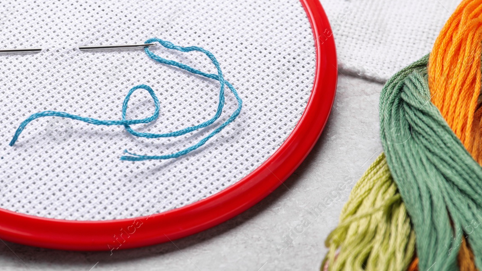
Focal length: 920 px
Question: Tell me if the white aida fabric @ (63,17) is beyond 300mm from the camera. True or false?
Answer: false

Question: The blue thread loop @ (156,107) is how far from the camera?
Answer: The depth is 229mm.

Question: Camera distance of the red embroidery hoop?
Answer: Maybe 214mm.

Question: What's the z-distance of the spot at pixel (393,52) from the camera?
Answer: Approximately 257mm.

